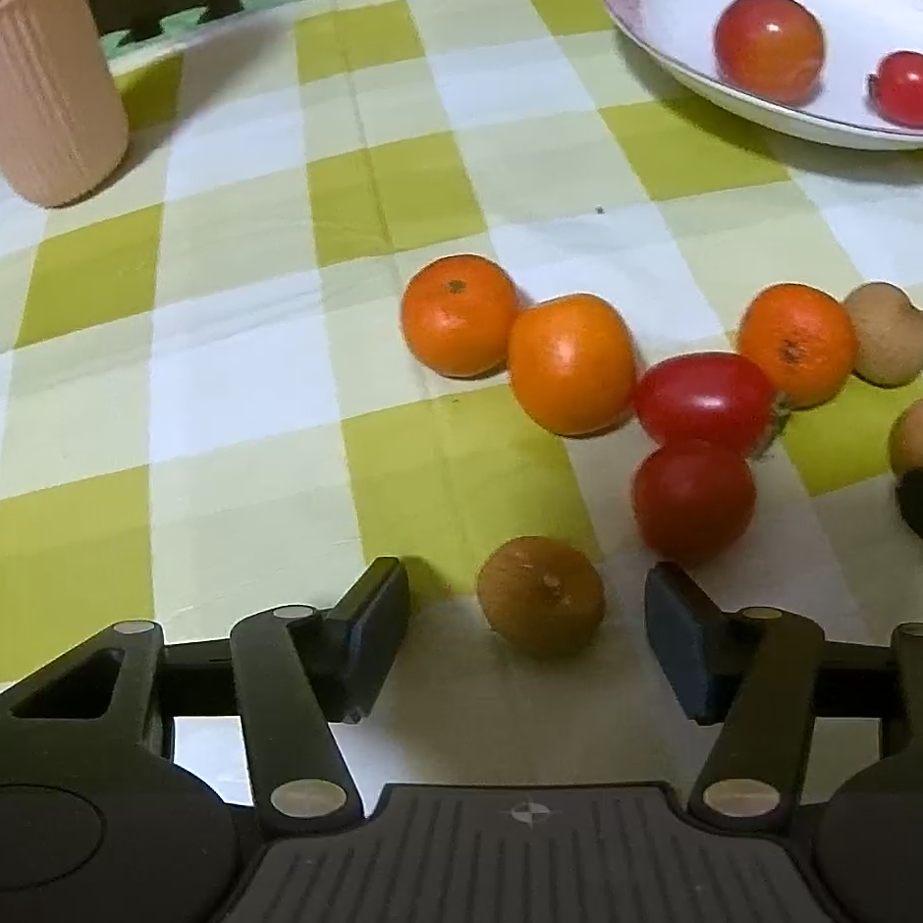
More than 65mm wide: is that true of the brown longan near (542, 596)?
No

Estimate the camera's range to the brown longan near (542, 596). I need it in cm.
About 14.7cm.

